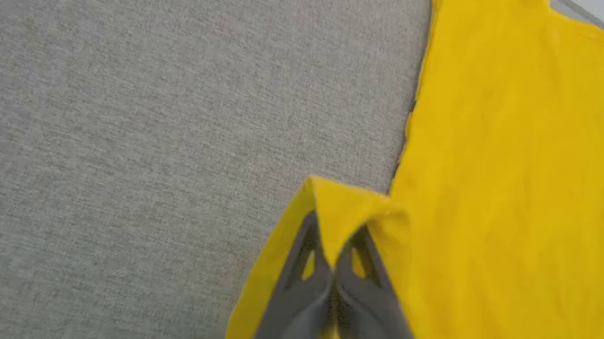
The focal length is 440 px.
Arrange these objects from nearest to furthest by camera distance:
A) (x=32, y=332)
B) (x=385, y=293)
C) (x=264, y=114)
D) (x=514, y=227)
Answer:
1. (x=385, y=293)
2. (x=32, y=332)
3. (x=264, y=114)
4. (x=514, y=227)

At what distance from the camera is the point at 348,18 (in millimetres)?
239

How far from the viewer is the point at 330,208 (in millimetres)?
96

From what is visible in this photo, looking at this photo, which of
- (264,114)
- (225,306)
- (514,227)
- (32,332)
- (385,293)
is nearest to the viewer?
(385,293)

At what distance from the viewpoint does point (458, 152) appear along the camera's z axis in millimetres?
224

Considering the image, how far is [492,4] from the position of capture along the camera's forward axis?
0.995 ft

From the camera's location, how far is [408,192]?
0.649 feet

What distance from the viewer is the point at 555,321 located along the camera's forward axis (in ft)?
0.685

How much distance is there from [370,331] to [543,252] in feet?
0.637

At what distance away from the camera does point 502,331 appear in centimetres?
19.3

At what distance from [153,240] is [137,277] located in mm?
14

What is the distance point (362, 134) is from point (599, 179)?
175 millimetres

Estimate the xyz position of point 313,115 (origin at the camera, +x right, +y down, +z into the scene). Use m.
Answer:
(0.006, -0.025, 0.202)

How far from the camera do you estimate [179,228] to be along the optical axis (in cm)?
16.0

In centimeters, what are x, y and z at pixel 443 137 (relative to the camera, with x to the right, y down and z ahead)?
(7.3, -1.7, 22.2)

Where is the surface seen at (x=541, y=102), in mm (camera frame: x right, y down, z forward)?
(157, -44, 281)

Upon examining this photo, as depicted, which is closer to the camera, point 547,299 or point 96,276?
point 96,276

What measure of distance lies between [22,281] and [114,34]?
0.328 ft

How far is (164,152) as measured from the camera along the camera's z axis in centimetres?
16.9

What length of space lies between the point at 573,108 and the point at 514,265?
0.148m

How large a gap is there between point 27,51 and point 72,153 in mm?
43

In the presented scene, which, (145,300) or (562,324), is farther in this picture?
(562,324)

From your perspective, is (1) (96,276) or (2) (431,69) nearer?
(1) (96,276)
